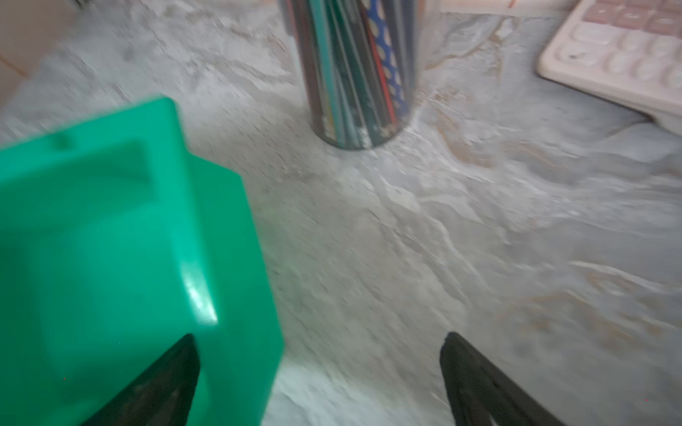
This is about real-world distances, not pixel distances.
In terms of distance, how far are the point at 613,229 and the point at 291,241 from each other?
19.0 centimetres

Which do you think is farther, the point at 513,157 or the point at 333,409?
the point at 513,157

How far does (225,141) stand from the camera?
0.21 m

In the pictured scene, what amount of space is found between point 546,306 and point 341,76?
0.16 meters

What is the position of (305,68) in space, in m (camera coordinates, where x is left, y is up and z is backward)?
(0.022, 0.084, -0.151)

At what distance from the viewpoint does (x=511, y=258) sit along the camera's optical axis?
15.3 cm

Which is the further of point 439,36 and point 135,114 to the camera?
point 439,36

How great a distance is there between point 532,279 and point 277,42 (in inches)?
11.17

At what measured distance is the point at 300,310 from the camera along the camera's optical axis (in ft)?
0.51

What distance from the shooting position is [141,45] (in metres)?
0.28

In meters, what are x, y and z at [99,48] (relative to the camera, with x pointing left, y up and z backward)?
(0.305, 0.194, -0.288)

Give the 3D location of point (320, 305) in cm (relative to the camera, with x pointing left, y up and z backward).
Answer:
(1.3, -5.3, -15.6)

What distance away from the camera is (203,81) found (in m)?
0.24

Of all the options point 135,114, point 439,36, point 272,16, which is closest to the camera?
point 135,114

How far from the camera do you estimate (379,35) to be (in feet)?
0.41

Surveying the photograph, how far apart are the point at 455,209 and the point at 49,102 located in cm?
44.0

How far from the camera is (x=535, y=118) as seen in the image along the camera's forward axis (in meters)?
0.18

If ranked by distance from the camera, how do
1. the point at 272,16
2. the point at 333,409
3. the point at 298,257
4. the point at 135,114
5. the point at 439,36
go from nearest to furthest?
1. the point at 135,114
2. the point at 333,409
3. the point at 298,257
4. the point at 439,36
5. the point at 272,16

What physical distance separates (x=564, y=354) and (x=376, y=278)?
0.10 m

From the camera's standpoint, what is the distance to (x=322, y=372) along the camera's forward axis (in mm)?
143

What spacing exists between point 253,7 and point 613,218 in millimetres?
365

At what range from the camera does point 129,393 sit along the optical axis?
0.207 feet

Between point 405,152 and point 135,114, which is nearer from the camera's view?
point 135,114
